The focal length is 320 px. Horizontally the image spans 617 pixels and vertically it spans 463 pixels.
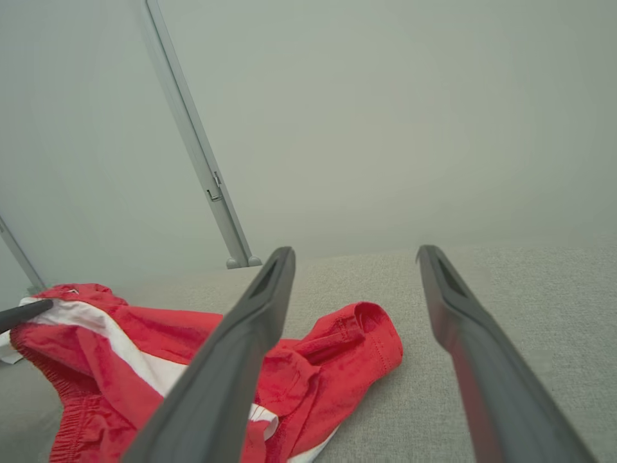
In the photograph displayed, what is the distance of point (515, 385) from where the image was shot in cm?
5.7

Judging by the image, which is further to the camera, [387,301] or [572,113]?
[572,113]

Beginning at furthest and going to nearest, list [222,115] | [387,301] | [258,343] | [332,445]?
1. [222,115]
2. [387,301]
3. [332,445]
4. [258,343]

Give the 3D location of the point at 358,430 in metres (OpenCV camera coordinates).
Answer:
(0.036, 0.141, 0.222)

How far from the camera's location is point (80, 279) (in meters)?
1.19

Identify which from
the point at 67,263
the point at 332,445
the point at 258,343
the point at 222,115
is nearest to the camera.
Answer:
the point at 258,343

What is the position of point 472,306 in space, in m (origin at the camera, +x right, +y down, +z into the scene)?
(0.041, 0.019, 0.076)

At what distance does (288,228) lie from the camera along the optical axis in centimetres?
82.9

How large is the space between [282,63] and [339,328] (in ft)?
1.93

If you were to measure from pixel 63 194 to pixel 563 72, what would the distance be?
1303 mm

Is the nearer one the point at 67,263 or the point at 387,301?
the point at 387,301

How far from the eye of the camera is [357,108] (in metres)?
0.64

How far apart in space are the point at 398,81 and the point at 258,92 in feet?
0.99

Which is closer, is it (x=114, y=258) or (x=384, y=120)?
(x=384, y=120)

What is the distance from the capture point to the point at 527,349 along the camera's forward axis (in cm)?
23.6

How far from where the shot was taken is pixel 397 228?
2.365ft

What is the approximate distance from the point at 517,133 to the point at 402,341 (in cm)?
49.8

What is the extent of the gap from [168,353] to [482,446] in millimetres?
307

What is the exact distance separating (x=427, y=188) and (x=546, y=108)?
0.26m

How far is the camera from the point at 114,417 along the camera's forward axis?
272mm

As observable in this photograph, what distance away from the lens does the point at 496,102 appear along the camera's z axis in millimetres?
545

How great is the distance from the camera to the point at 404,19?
54.6cm

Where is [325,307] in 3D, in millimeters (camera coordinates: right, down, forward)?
(21, 87, 366)
